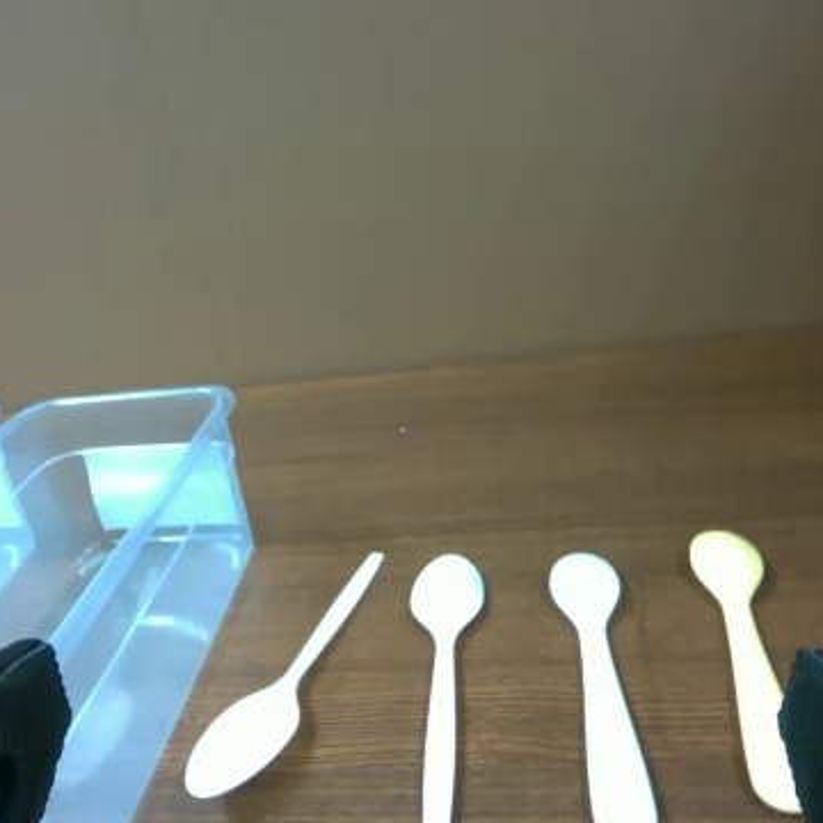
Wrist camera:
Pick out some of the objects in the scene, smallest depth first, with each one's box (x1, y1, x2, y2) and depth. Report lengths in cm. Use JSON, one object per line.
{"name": "white plastic spoon", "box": [185, 553, 384, 798], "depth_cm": 31.6}
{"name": "white plastic spoon", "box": [690, 530, 800, 814], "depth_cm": 36.6}
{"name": "white plastic spoon", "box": [549, 553, 658, 823], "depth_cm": 37.0}
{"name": "white plastic spoon", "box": [412, 553, 485, 823], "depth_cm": 37.9}

